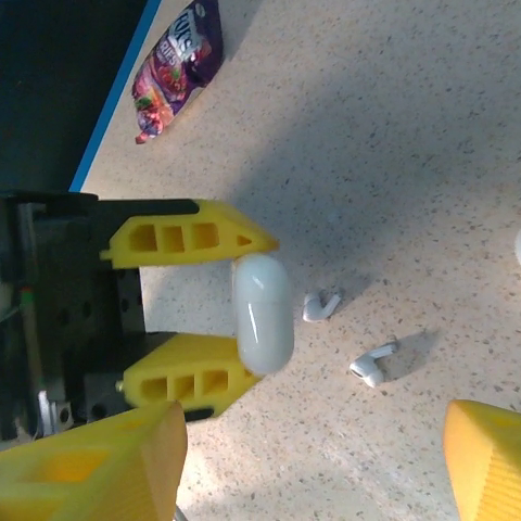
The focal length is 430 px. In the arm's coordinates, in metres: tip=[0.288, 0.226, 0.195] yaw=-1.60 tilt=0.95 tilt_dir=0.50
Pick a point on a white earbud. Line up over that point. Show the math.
White earbud: at (314, 312)
Going straight down, the gripper lands at: (503, 410)
Gap right in the image ≈ -0.119 m
Gap up in the image ≈ 0.070 m
Image right, in the arm's axes = (cos(yaw), sin(yaw)) = (cos(-1.60), sin(-1.60)) = (-0.029, -1.000)
Image up, in the arm's axes = (-sin(yaw), cos(yaw)) = (1.000, -0.029)
Move = gap right × image right + gap up × image up = -0.119 × (-0.029, -1.000) + 0.070 × (1.000, -0.029) = (0.073, 0.117) m
Goal = tip + move = (0.288, 0.226) + (0.073, 0.117) = (0.361, 0.343) m
Length of the move = √(0.073² + 0.117²) = 0.138 m
Already lined up (within 0.02 m)? 0.138 ≥ 0.02, so no
